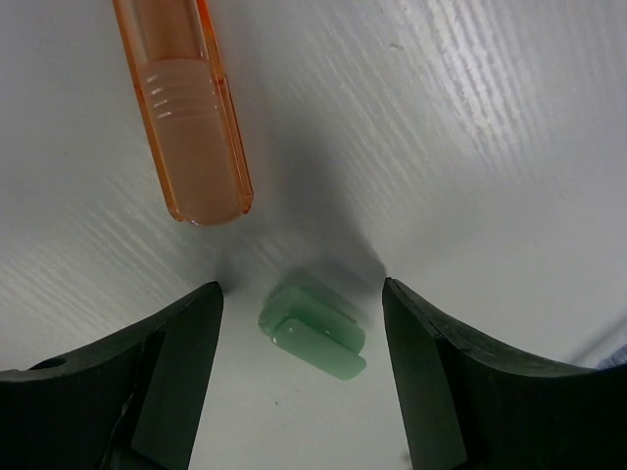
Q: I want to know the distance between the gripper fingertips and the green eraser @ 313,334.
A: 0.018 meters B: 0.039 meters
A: A: 0.018 meters
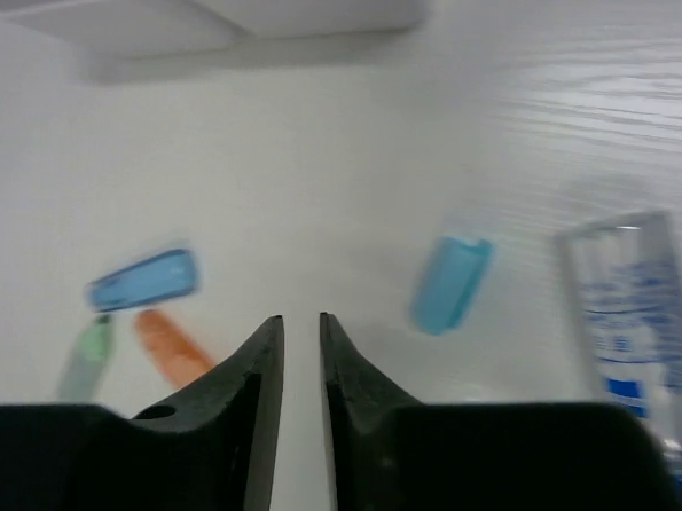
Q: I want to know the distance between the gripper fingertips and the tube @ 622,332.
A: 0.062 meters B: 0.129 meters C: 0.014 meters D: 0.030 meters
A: B: 0.129 meters
